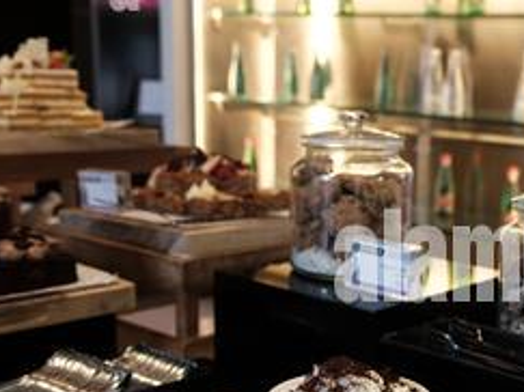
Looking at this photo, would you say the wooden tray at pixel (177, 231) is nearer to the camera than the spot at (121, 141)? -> yes
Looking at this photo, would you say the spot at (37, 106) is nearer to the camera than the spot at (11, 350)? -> no
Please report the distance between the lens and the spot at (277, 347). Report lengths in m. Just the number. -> 1.58
